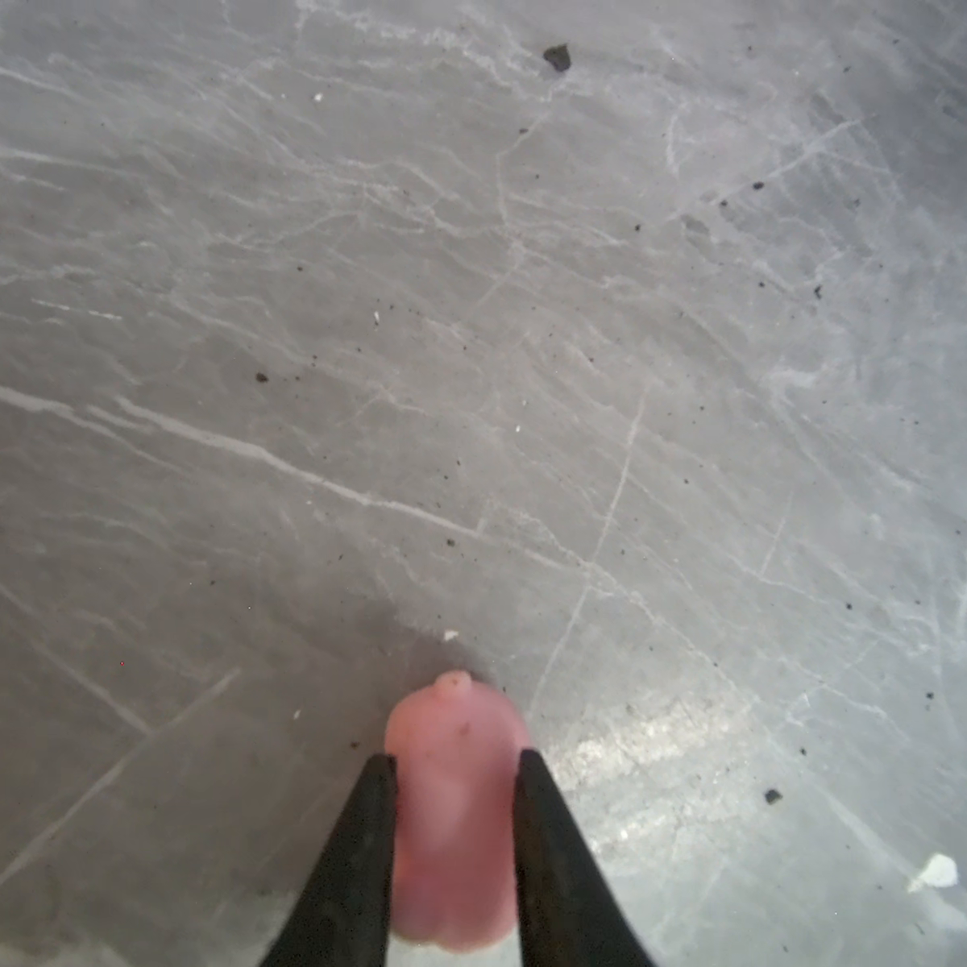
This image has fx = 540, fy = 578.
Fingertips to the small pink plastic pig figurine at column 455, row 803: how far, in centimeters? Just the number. 0.5
